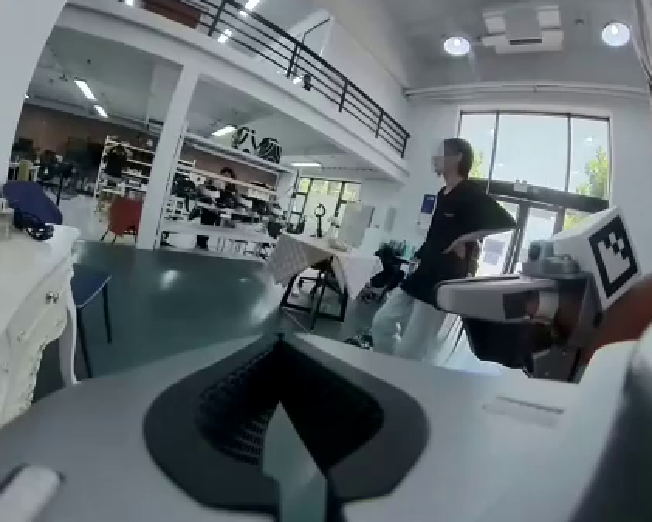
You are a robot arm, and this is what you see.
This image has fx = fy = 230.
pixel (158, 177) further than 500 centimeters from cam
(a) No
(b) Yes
(a)
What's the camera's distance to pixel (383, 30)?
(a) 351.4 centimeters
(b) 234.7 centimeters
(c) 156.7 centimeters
(a)
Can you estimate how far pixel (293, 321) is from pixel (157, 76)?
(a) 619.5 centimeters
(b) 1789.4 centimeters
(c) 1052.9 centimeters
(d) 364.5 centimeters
(d)
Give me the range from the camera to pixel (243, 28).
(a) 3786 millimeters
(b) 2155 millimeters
(b)
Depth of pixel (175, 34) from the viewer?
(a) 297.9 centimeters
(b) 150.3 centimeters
(b)
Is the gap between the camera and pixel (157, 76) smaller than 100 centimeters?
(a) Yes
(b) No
(b)
